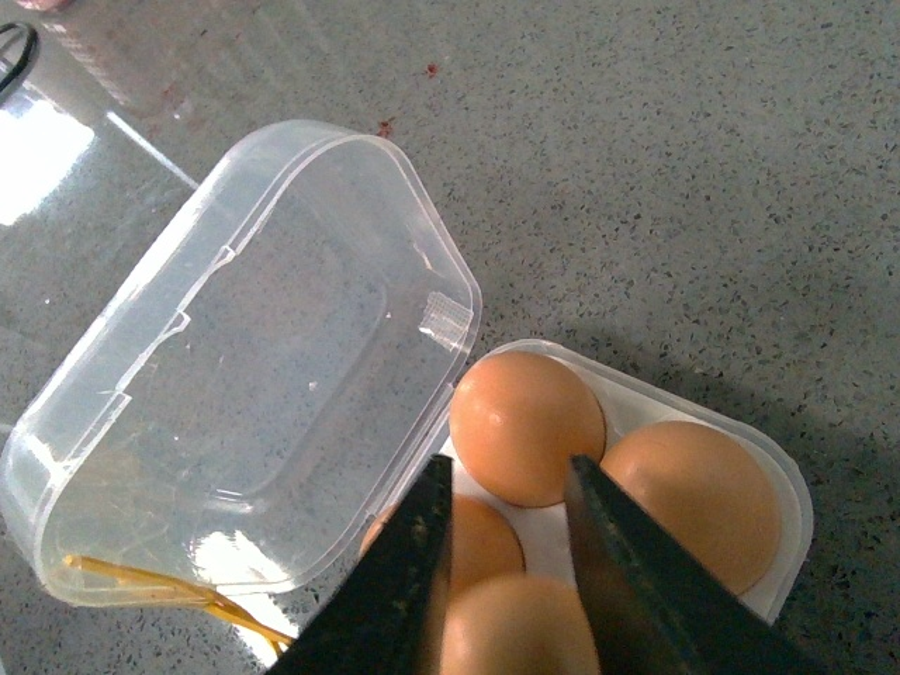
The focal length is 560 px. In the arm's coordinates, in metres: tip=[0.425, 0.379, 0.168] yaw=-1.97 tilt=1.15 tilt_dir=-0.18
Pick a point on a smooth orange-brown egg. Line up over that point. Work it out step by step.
Smooth orange-brown egg: at (521, 625)
Where the gripper would land: (605, 565)
Error right in the picture ≈ -0.003 m
Error up in the picture ≈ -0.024 m
Picture right, in the arm's axes = (cos(yaw), sin(yaw)) = (cos(-1.97), sin(-1.97)) = (-0.389, -0.921)
Picture up, in the arm's axes = (-sin(yaw), cos(yaw)) = (0.921, -0.389)
Move = error right * picture right + error up * picture up = -0.003 * (-0.389, -0.921) + (-0.024) * (0.921, -0.389) = (-0.021, 0.012) m
New position = tip + move = (0.425, 0.379) + (-0.021, 0.012) = (0.404, 0.391) m
Length of the move = sqrt((-0.021)^2 + 0.012^2) = 0.024 m
Lined up before moving (within 0.02 m)? 0.024 >= 0.02, so no
